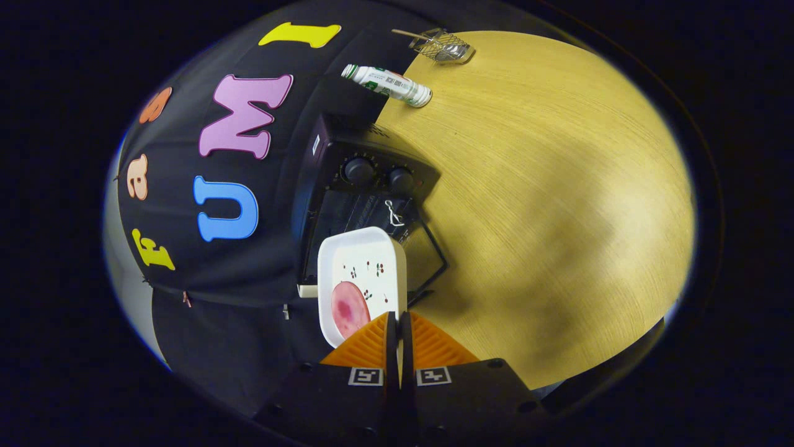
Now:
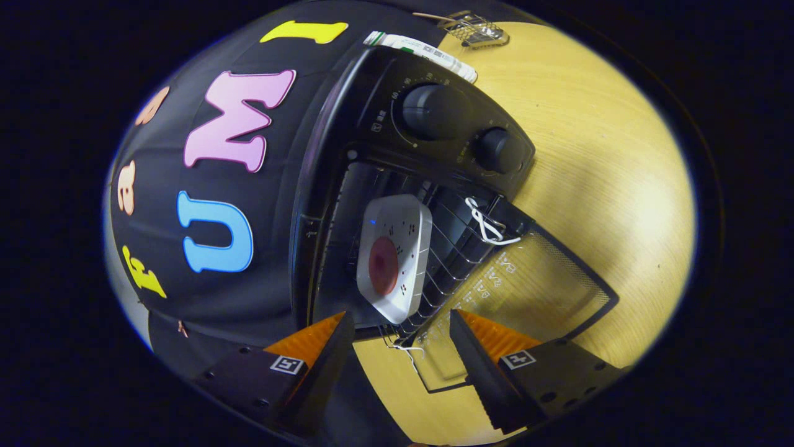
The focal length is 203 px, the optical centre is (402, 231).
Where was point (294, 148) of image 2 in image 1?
[294, 140]
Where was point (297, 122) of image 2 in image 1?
[295, 118]
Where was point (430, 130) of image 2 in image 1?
[357, 182]
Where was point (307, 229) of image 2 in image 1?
[310, 216]
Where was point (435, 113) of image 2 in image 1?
[357, 175]
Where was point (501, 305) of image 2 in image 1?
[414, 260]
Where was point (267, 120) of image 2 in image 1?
[270, 118]
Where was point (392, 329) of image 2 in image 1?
hidden
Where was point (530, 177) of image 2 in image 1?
[439, 184]
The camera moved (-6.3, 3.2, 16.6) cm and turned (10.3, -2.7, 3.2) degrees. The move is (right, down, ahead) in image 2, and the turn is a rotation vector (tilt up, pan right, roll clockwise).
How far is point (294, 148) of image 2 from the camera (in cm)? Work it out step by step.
Same point in image 1: (294, 140)
Lens distortion: too large to triangulate
Depth by eye ≈ 45.7 cm
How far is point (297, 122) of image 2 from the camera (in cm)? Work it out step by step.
Same point in image 1: (295, 118)
Lens distortion: too large to triangulate
Depth by eye ≈ 42.0 cm
